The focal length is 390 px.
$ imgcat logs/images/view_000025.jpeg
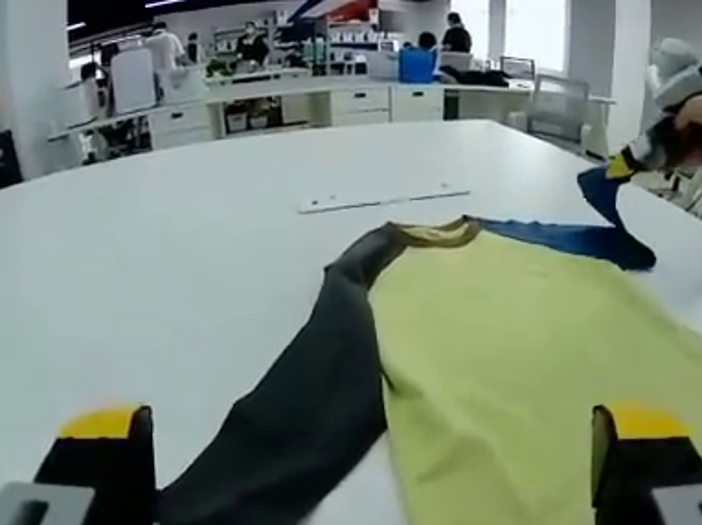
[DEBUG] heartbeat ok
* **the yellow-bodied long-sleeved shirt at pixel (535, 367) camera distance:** 29.8 centimeters
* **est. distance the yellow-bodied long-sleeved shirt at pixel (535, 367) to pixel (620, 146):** 452.2 centimeters
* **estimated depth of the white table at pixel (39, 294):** 44.4 centimeters
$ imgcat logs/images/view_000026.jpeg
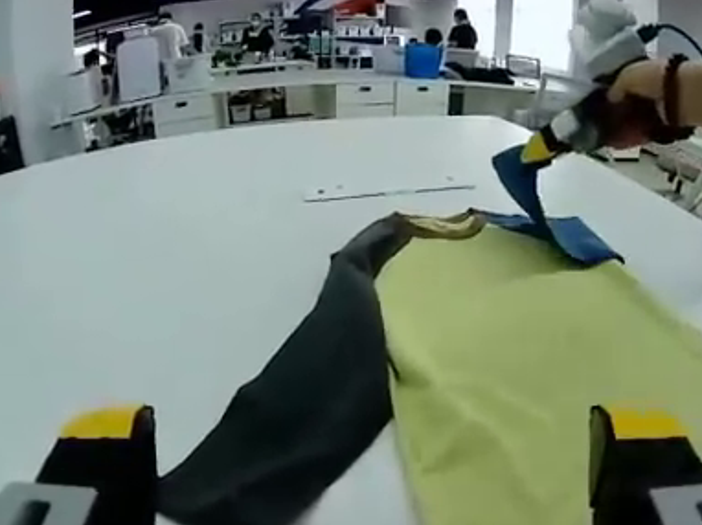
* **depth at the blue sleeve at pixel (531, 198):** 40.0 centimeters
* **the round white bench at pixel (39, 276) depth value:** 44.7 centimeters
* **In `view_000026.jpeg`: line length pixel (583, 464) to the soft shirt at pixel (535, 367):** 9.9 centimeters
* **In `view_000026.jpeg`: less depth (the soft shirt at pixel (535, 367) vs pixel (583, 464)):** Pixel (583, 464)
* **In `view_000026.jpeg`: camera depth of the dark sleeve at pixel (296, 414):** 26.2 centimeters
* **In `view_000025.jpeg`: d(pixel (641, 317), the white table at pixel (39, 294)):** 79.3 centimeters
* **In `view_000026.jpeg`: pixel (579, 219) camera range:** 51.9 centimeters
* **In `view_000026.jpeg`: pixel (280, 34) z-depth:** 519.2 centimeters
